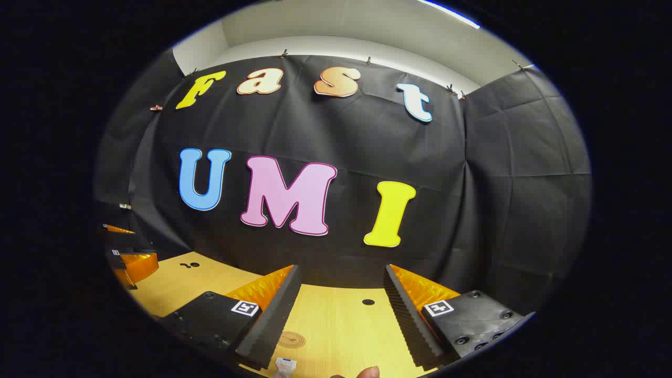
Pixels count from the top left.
Not the pixel distance, the real one: how far is the point at 471,135 from the point at 372,167 in centimeters? Round it.
65 cm
How far away does the point at 349,180 sit from the point where this was shot in centimeters? Round it.
66 cm
the point at 372,167 further than 200 cm from cam
(Y/N)
N
How far away from the viewer does the point at 332,119 sit in centimeters? Round it.
64 cm
